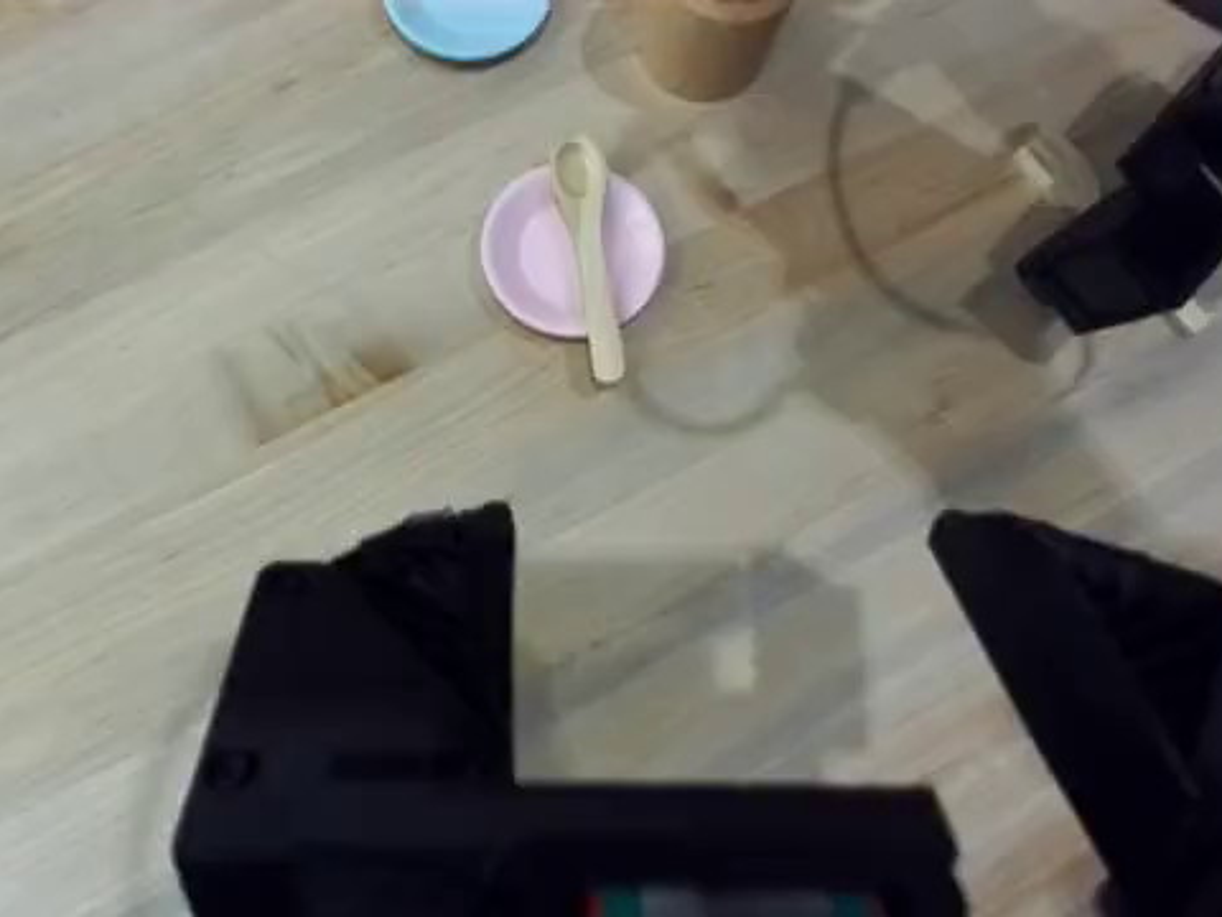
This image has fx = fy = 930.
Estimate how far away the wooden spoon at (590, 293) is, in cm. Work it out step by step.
Physical span ≈ 11.1 cm
Edge pixels: (575, 136), (599, 384)
Span in the image = sqrt((599 - 575)^2 + (384 - 136)^2) = 249 px
Depth = focal length * physical span / span in the image = 930 * 11.1 / 249 = 41.5 cm
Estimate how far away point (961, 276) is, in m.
0.42
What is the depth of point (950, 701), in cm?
38.4
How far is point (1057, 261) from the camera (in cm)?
34.4
